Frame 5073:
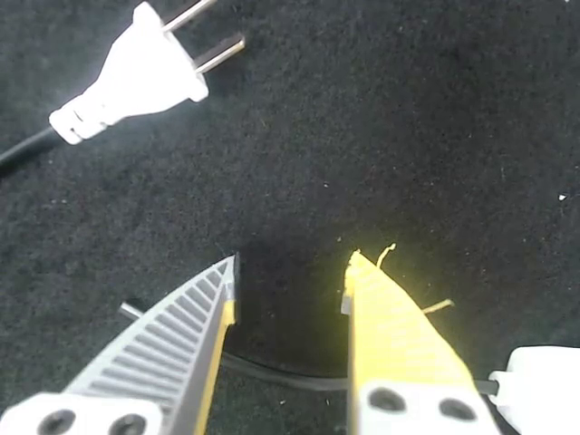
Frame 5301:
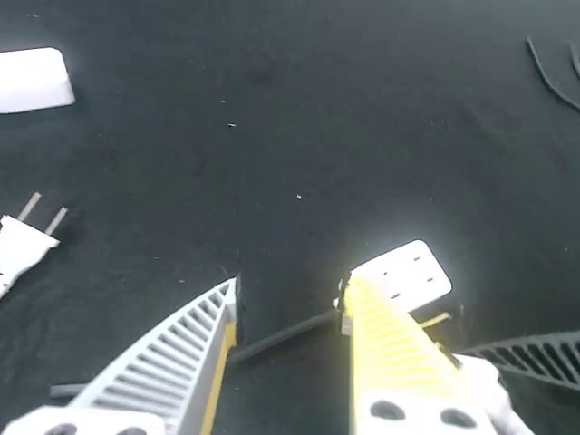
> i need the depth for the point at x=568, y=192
278 millimeters
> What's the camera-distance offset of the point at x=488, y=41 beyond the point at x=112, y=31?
67 millimeters
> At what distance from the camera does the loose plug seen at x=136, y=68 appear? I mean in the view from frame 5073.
102 millimeters
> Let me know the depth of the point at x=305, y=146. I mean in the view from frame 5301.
259 millimeters
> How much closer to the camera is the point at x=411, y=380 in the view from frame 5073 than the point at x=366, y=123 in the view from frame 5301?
201 millimeters
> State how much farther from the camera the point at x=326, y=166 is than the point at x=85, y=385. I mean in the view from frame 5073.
51 millimeters
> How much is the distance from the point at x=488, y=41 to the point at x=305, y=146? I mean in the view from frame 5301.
212 millimeters
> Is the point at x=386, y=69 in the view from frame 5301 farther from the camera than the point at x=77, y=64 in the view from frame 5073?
yes
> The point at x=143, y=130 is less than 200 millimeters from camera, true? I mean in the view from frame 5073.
yes
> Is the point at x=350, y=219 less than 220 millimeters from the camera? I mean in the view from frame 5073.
yes
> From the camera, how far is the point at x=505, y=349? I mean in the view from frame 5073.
150 millimeters
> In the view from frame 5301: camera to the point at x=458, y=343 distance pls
210 millimeters
